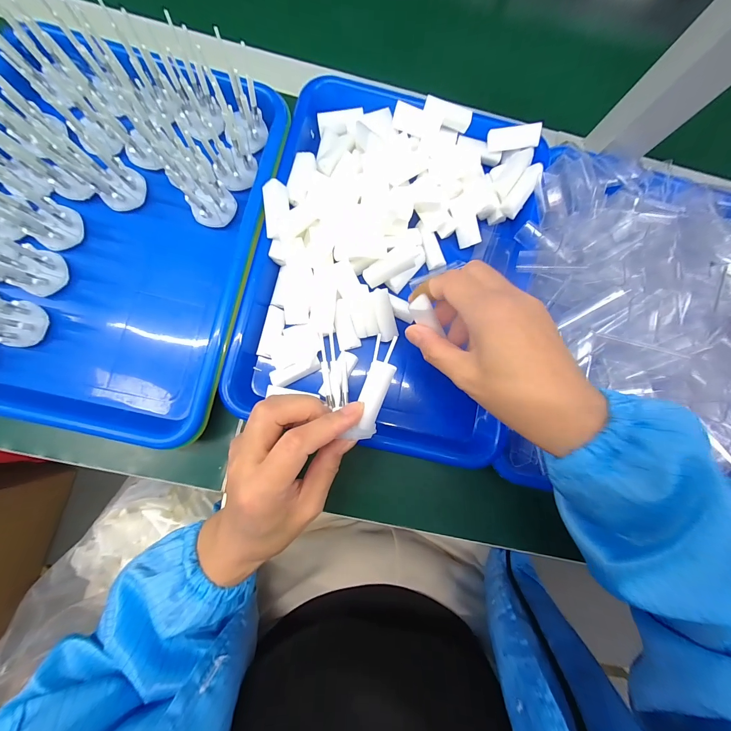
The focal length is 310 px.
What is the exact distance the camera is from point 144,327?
281mm

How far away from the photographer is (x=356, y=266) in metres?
0.282

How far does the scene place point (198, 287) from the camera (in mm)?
285

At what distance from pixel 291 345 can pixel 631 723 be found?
0.351m

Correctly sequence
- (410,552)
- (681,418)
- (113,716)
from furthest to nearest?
(410,552) > (113,716) > (681,418)

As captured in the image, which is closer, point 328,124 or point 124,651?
point 124,651

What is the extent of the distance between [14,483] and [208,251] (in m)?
0.949

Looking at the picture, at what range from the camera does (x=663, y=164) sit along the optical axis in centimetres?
30.5

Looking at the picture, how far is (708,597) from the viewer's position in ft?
0.547

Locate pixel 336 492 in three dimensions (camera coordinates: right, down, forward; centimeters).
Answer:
(-2.6, 11.7, 28.5)

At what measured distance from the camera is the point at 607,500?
17.1cm

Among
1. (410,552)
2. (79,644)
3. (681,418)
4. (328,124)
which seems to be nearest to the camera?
(681,418)

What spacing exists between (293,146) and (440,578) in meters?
0.463

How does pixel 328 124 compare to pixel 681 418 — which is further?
pixel 328 124

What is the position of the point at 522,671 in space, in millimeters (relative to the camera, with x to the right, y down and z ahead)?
(102, 198, 200)

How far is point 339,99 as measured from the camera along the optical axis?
0.296 m

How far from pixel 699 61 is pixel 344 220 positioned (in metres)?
0.285

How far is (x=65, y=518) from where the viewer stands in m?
0.892

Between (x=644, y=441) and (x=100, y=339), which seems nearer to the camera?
(x=644, y=441)

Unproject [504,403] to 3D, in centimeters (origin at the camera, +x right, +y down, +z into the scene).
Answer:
(8.5, 2.3, 18.9)

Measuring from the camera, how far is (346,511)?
0.288 m

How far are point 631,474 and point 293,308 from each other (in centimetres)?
25.5

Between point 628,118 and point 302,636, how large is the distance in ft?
1.755
